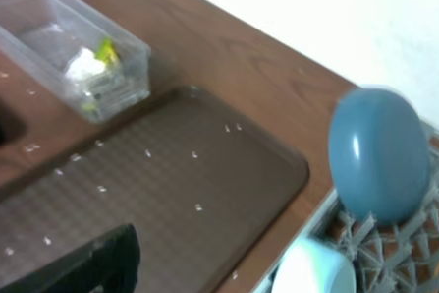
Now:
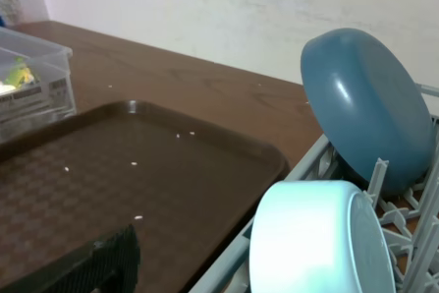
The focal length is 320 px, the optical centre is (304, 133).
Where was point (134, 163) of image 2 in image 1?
[194, 153]
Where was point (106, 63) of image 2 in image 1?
[169, 23]
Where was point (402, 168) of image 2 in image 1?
[388, 218]
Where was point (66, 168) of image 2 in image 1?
[147, 152]
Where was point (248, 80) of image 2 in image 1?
[292, 62]
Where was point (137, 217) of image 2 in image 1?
[198, 207]
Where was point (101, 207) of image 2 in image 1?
[174, 194]
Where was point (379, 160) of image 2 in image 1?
[370, 218]
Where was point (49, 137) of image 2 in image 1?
[133, 117]
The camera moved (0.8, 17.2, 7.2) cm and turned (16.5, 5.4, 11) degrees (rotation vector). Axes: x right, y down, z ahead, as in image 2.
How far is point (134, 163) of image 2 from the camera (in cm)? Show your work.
Match in image 1: (194, 153)
Lens distortion: small
With the camera's turn undone = (194, 153) rotated by (-16.5, -5.4, -11) degrees = (165, 279)
Shift in y = 279 - 163 = 116 px
Pixels from centre = 279 - 133 = 146 px
Depth = (focal length · move down - pixels from centre · move ahead) / shift = (320 · 17.2 - 146 · 7.2) / 116 = (5504 - 1051.2) / 116 = 4452.8 / 116 = 38.4 cm
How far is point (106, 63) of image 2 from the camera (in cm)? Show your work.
Match in image 1: (169, 23)
Lens distortion: small
With the camera's turn undone = (169, 23) rotated by (-16.5, -5.4, -11) degrees = (129, 146)
Shift in y = 146 - 63 = 83 px
Pixels from centre = 146 - 133 = 13 px
Depth = (focal length · move down - pixels from centre · move ahead) / shift = (320 · 17.2 - 13 · 7.2) / 83 = (5504 - 93.6) / 83 = 5410.4 / 83 = 65.2 cm
